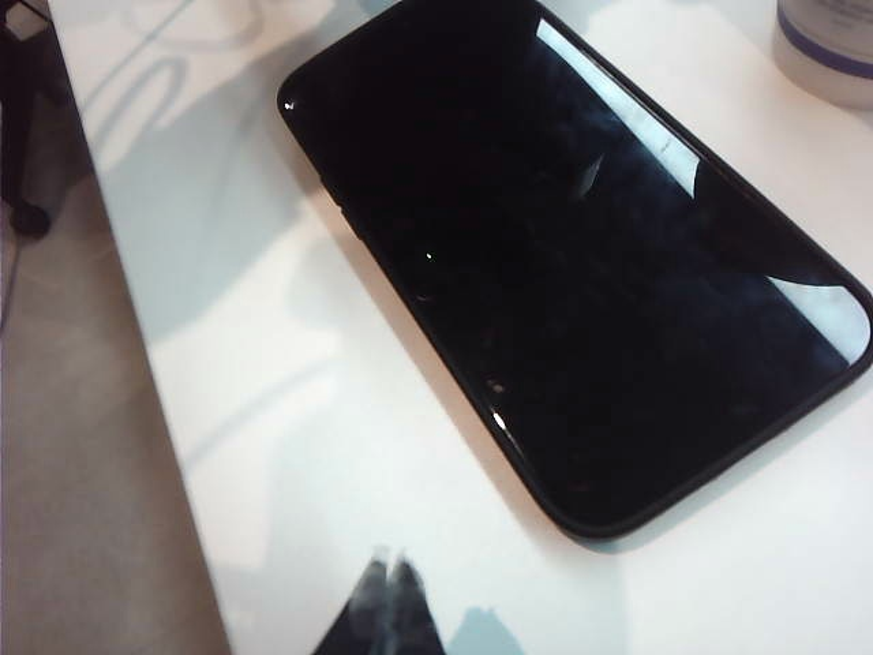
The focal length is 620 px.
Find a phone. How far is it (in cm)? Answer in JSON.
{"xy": [632, 317], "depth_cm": 14.0}
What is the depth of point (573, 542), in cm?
13.0
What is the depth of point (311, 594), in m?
0.139
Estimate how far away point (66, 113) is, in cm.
150.3
